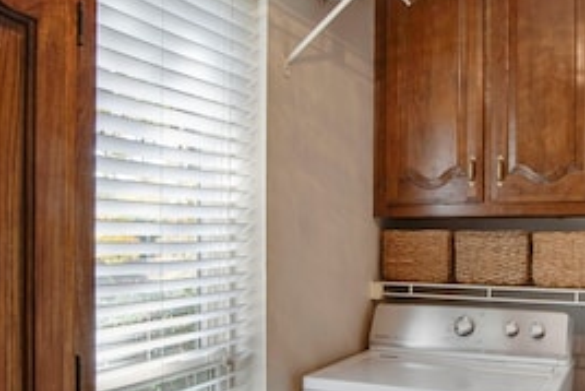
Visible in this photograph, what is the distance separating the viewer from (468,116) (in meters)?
2.44

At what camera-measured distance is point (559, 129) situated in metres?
2.28

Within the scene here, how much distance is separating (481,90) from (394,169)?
17.6 inches

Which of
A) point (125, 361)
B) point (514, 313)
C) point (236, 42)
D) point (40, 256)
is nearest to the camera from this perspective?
point (40, 256)

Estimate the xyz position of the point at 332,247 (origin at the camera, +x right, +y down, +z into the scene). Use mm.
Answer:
(151, 190, 2302)

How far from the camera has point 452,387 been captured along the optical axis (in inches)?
74.7

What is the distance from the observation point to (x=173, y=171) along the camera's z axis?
5.56 ft

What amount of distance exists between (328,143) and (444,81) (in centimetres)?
57

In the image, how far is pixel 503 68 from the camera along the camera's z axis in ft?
7.83

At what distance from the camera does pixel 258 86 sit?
6.47ft

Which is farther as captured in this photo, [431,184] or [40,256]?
[431,184]

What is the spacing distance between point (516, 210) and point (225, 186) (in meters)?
1.12

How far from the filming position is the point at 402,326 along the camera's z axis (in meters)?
2.43

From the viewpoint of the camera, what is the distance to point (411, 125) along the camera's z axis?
2.54 m

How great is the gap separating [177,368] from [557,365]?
1.26 m

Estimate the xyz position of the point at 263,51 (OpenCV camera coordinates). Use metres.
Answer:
(-0.08, -0.43, 1.97)

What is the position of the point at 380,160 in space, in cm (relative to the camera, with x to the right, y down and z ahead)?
(36, -14, 259)

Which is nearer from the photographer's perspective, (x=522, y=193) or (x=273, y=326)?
(x=273, y=326)

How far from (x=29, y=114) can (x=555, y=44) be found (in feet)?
6.59

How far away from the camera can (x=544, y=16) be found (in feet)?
7.62

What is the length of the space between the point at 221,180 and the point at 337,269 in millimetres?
656

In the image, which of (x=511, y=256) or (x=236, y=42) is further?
(x=511, y=256)

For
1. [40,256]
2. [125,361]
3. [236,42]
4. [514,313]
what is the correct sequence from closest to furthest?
[40,256], [125,361], [236,42], [514,313]
